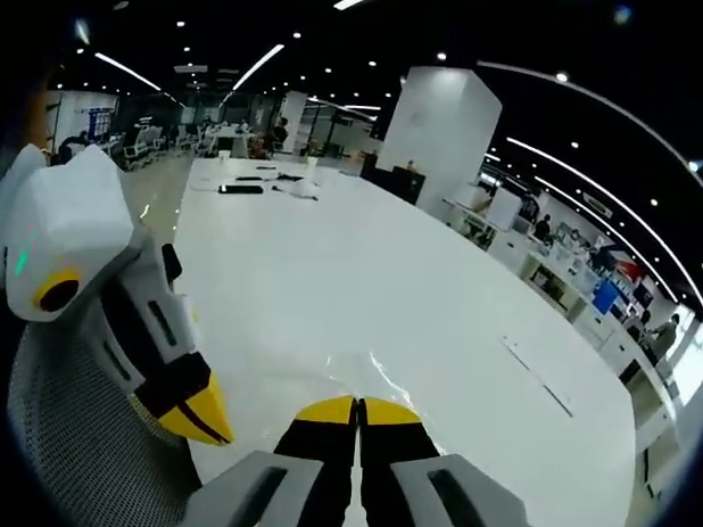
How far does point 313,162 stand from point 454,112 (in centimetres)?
169.0

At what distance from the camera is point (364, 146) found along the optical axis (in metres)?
4.75

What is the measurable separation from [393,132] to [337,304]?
2754 mm

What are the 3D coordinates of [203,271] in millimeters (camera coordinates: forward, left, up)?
(363, 260, -11)

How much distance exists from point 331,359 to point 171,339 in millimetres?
233

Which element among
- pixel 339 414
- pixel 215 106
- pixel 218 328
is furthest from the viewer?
pixel 215 106

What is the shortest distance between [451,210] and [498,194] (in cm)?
64.9

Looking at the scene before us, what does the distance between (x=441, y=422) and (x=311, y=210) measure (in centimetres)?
69.9

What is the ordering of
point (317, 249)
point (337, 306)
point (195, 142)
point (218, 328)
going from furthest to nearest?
point (195, 142) → point (317, 249) → point (337, 306) → point (218, 328)

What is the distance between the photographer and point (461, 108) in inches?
75.82

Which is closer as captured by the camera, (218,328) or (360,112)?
(218,328)

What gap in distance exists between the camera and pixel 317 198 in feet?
2.98

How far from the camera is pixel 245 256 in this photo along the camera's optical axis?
0.44 m

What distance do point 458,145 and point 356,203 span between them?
1.90 m

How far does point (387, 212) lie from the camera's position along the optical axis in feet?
3.41

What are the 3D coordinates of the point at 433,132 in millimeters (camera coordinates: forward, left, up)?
(2194, -870, 1417)

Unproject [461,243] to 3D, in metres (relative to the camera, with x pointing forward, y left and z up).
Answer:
(1.018, -0.501, 0.099)

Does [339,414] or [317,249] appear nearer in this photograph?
[339,414]

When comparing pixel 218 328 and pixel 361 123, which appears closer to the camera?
pixel 218 328

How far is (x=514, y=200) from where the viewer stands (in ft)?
5.77

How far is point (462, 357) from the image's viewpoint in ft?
1.22

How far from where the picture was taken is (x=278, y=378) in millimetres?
251

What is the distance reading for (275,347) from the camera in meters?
0.29
